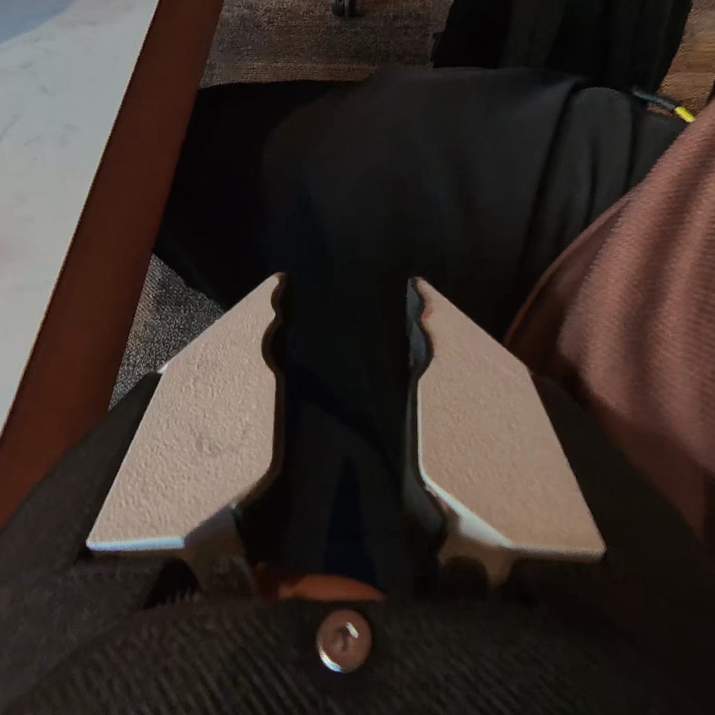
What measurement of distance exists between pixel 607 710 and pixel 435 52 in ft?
2.496

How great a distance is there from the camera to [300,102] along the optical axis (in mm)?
217

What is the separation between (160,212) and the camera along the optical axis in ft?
0.453

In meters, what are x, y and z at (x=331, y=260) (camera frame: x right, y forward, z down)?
(-0.011, 0.198, -0.044)

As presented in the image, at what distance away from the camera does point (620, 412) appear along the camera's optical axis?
0.370ft

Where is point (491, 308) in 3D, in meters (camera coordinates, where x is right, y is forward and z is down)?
(0.056, 0.190, -0.022)

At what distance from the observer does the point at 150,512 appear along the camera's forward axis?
0.225ft

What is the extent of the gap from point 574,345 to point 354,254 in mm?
102

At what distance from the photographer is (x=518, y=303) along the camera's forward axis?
186 mm

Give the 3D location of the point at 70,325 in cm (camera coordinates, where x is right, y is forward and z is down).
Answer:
(-6.7, 10.5, -0.8)

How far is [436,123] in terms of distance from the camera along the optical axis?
20.6 centimetres

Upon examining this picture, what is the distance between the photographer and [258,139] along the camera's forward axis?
208 mm

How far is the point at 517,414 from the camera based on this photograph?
0.085 meters

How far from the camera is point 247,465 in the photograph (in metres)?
0.075

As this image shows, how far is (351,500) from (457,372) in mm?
116
